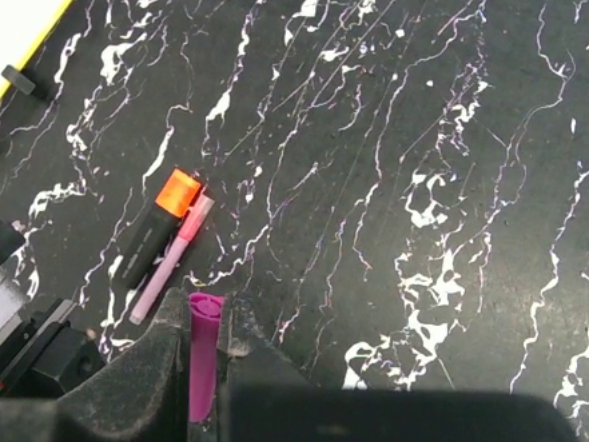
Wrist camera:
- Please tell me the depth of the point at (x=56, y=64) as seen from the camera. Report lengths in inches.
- I'd estimate 21.5 inches.
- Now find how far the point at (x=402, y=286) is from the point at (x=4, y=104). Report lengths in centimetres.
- The distance is about 42.1 centimetres.
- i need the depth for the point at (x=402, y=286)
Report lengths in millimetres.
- 424 millimetres, roughly.
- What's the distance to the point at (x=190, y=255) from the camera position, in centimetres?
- The camera is 47.1 centimetres from the point at (x=190, y=255).
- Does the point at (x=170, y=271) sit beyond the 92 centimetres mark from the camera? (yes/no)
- No
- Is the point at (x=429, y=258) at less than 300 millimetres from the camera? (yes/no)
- No
